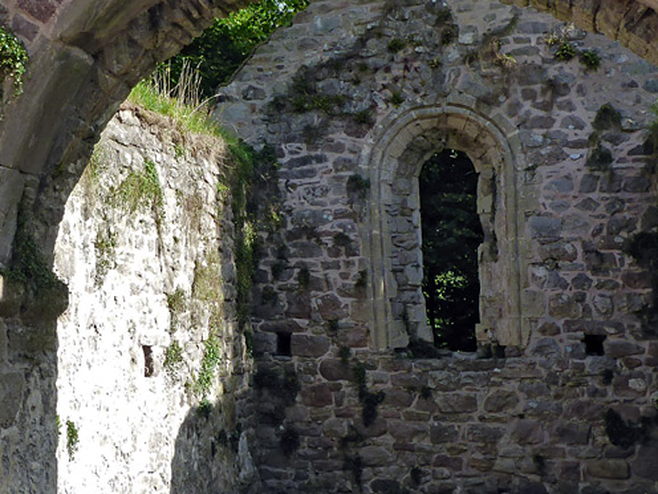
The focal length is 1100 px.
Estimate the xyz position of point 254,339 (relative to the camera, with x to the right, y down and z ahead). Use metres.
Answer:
(-0.76, 0.93, 11.11)

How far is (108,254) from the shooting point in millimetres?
7503

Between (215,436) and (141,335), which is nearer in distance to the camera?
(141,335)

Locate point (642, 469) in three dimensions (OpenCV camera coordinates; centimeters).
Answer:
(279, 199, 1043)

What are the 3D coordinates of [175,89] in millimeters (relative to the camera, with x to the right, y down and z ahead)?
(-1609, -1654, 11450)

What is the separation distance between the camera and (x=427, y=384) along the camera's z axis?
428 inches

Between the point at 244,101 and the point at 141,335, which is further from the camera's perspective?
the point at 244,101

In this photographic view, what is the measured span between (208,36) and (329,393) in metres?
7.36

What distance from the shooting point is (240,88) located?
11440 millimetres

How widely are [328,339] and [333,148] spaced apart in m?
1.92

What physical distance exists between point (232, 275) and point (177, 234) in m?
1.61

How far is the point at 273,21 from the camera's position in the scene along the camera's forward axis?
1676cm

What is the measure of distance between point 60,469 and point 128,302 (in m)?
1.58

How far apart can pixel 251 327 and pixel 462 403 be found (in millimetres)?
2161

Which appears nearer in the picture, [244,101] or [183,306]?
[183,306]

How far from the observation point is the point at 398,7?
11286 mm

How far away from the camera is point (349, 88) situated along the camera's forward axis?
11.3 metres

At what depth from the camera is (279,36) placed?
37.8ft

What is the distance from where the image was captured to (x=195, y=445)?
918 cm

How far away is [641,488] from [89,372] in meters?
5.59

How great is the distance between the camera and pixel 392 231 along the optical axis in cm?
1120
